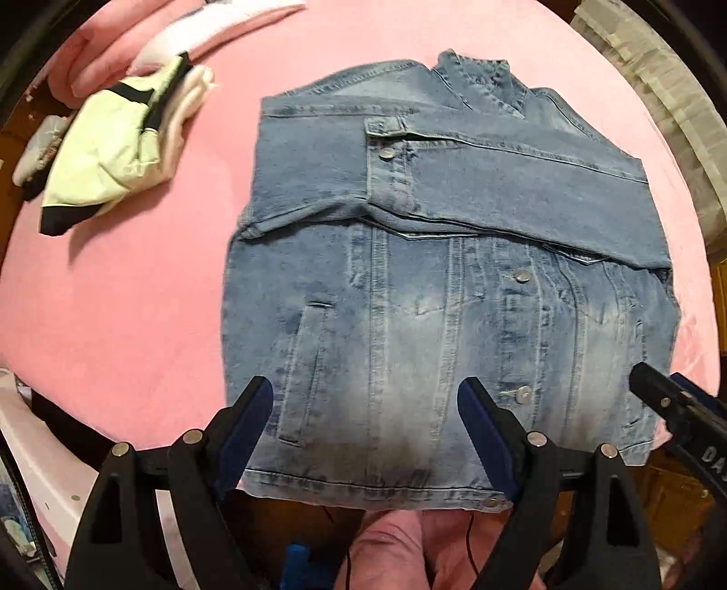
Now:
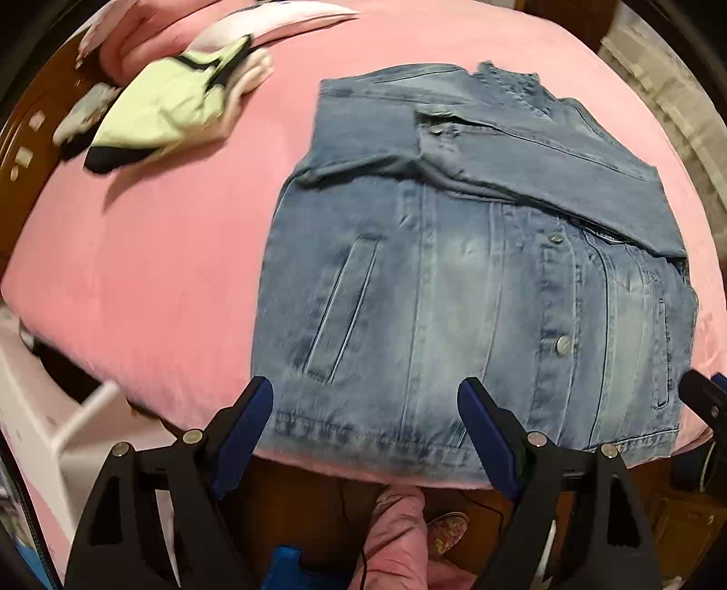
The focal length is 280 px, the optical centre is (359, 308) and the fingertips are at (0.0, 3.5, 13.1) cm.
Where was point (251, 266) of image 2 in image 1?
[212, 334]
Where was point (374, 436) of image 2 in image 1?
[345, 484]
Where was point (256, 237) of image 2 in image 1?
[212, 302]
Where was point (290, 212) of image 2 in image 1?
[239, 274]
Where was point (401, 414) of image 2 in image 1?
[366, 466]
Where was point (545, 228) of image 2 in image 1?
[512, 263]
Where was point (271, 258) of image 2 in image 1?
[228, 330]
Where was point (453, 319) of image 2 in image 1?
[408, 382]
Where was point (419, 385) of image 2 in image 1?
[379, 443]
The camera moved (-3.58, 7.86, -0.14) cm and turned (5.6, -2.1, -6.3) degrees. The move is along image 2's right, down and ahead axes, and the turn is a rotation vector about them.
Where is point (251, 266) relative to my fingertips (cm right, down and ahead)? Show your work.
Same point in image 1: (212, 334)
Lens distortion: large, but it has little effect on this depth
With the camera's turn undone = (212, 334) rotated by (-5.6, 2.1, 6.3) degrees = (220, 345)
Shift in y = 345 - 266 = 79 px
Pixels from centre = 345 - 308 = 37 px
Depth = (focal length * move down - pixels from centre * move ahead) / shift = (280 * 7.86 - 37 * (-0.14)) / 79 = (2200.8 - (-5.18)) / 79 = 2205.98 / 79 = 27.9 cm
Right of the camera ≈ -11.6 cm
Down from the camera ≈ -4.5 cm
From the fingertips = (right, down, depth) - fingertips = (-11.6, -4.5, 27.9) - (0.0, 3.5, 13.1) = (-11.6, -8.0, 14.8) cm
Would the fingertips close on that exact spot? no
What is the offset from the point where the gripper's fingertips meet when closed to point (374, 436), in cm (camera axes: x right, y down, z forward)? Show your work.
Same point in image 1: (345, 484)
Lens distortion: too large to triangulate
Depth ≈ 20.1 cm
Right of the camera ≈ 1.2 cm
Down from the camera ≈ 10.0 cm
From the fingertips = (right, down, depth) - fingertips = (1.2, 10.0, 20.1) - (0.0, 3.5, 13.1) = (1.2, 6.5, 7.0) cm
Would the fingertips close on that exact spot? no
